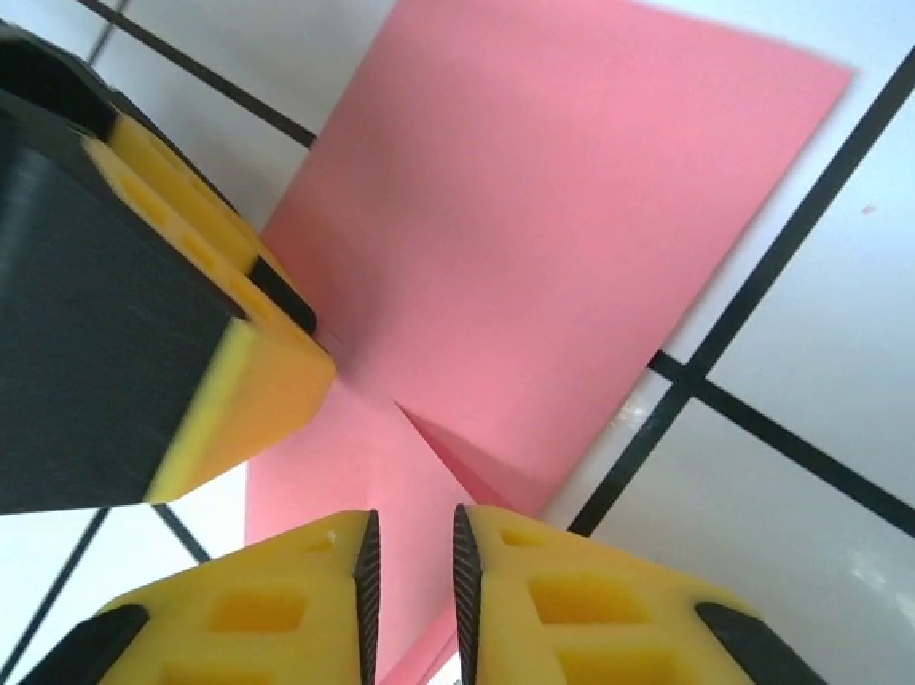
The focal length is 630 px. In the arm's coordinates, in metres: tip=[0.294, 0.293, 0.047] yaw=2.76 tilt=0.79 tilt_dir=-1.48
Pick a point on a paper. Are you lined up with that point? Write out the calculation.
Paper: pixel (565, 191)
Spot straight below the gripper: (494, 517)
Error right in the picture ~ 0.020 m
Error up in the picture ~ 0.064 m
Picture right, in the arm's axes = (cos(yaw), sin(yaw)) = (cos(2.76), sin(2.76)) = (-0.928, 0.372)
Picture up, in the arm's axes = (-sin(yaw), cos(yaw)) = (-0.372, -0.928)
Move = error right * picture right + error up * picture up = 0.020 * (-0.928, 0.372) + 0.064 * (-0.372, -0.928) = (-0.042, -0.052) m
New position = tip + move = (0.294, 0.293) + (-0.042, -0.052) = (0.252, 0.241) m
Distance to move = sqrt((-0.042)**2 + (-0.052)**2) = 0.067 m
Lined up (within 0.02 m)? 0.067 >= 0.02, so no
